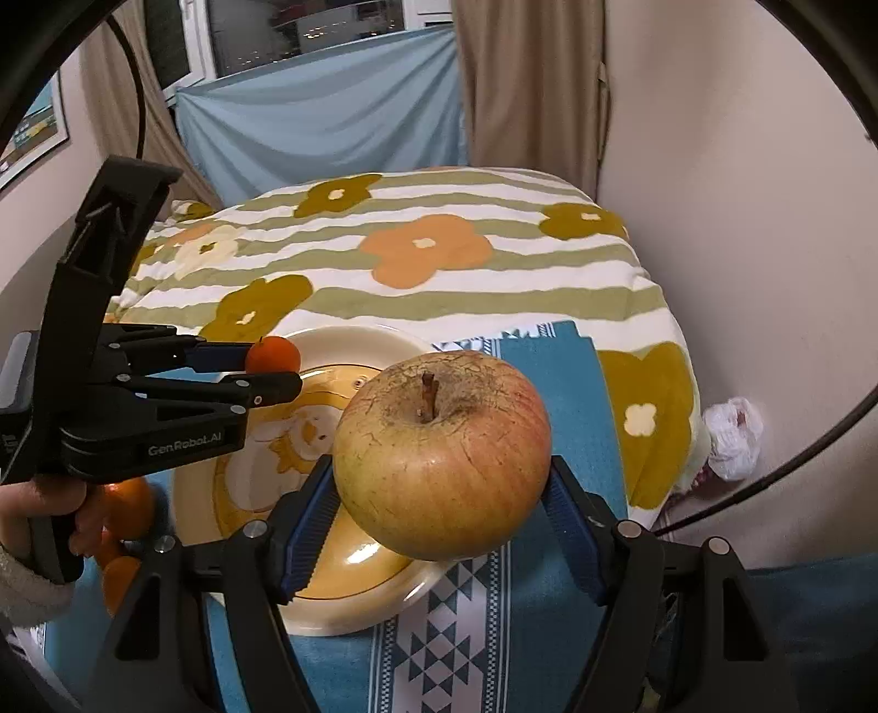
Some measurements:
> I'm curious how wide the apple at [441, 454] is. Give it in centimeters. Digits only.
6.2
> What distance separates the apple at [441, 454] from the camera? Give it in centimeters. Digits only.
7.9
